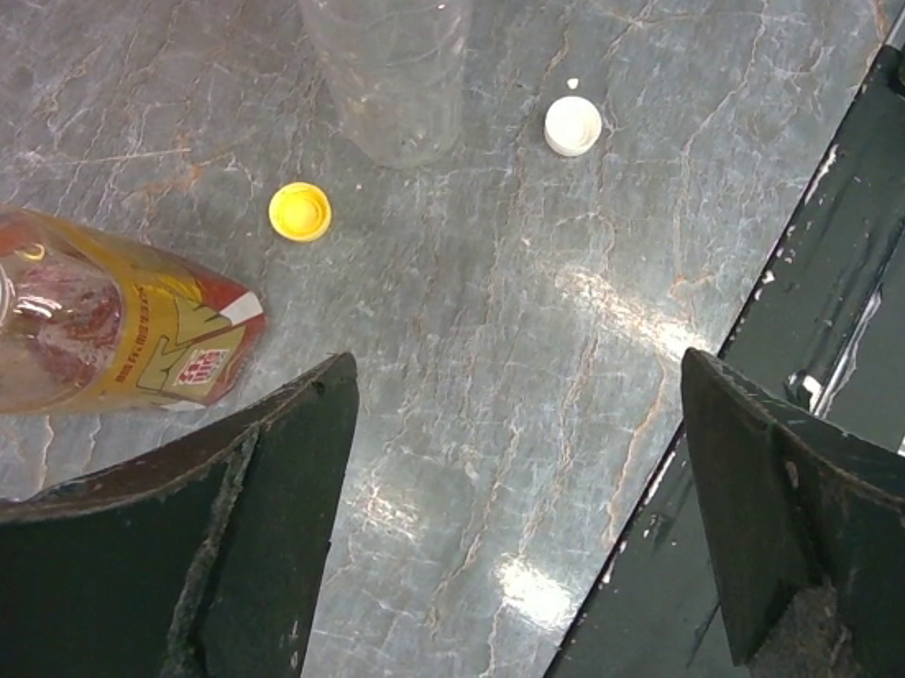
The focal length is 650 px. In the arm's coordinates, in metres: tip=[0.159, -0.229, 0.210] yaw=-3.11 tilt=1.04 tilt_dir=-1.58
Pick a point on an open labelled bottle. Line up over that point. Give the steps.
Open labelled bottle: at (124, 334)
Going straight down, the gripper lands at: (493, 387)
Offset right in the picture ≈ -0.120 m
Offset up in the picture ≈ 0.013 m
Picture right, in the arm's axes = (cos(yaw), sin(yaw)) = (cos(-3.11), sin(-3.11)) = (-1.000, -0.032)
Picture up, in the arm's axes = (-sin(yaw), cos(yaw)) = (0.032, -1.000)
Move = offset right × picture right + offset up × picture up = -0.120 × (-1.000, -0.032) + 0.013 × (0.032, -1.000) = (0.120, -0.009) m
Goal = tip + move = (0.159, -0.229) + (0.120, -0.009) = (0.279, -0.238) m
Distance to move = √(0.120² + (-0.009)²) = 0.120 m
Lined up before the move (within 0.02 m)? 0.120 ≥ 0.02, so no
